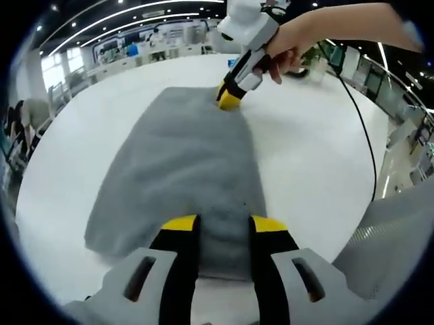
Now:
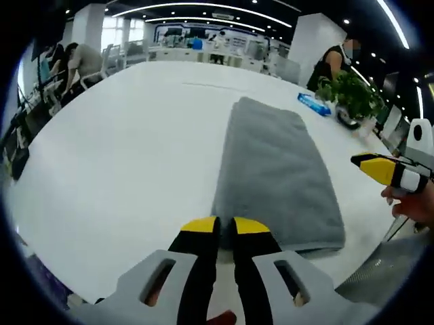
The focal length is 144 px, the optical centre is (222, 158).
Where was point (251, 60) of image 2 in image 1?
[188, 46]
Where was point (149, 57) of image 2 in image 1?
[91, 81]
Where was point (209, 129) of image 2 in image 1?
[110, 146]
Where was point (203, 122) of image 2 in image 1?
[107, 140]
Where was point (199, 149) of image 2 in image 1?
[99, 172]
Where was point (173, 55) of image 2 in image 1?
[112, 70]
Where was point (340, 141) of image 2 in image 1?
[284, 94]
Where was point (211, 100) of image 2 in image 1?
[121, 110]
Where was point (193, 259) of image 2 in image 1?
on the gripper
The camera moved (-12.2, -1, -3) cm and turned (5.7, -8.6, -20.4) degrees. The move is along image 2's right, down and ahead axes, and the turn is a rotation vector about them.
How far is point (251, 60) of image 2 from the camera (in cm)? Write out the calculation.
In image 1: (188, 46)
Lens distortion: too large to triangulate
Depth by eye: about 218.2 cm
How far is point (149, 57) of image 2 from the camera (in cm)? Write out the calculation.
In image 1: (91, 81)
Lens distortion: too large to triangulate
Depth by eye: about 184.0 cm
